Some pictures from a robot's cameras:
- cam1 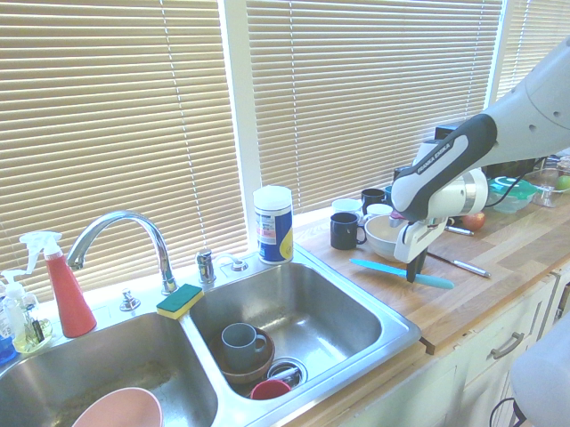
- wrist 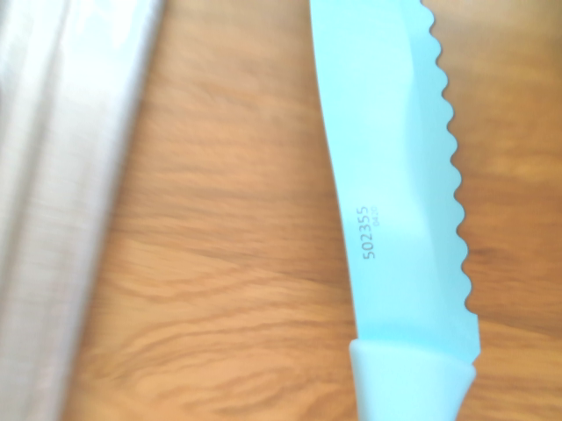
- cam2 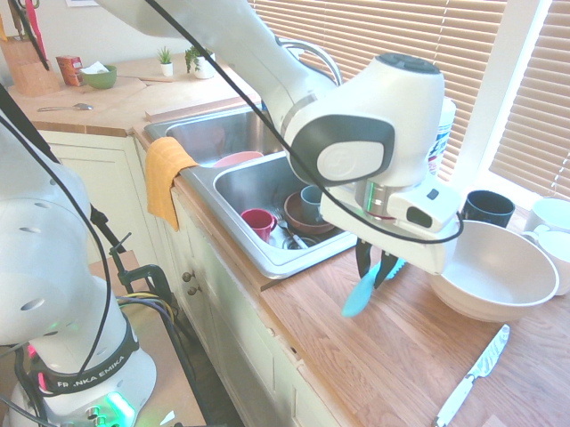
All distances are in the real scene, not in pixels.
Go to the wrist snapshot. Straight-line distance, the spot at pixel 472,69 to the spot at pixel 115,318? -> Approx. 16.0 cm.
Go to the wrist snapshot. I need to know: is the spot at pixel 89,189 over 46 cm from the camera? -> No.
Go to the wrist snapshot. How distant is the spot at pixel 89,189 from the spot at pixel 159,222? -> Approx. 2.7 cm.
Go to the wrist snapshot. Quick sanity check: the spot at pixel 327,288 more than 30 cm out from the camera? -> No.
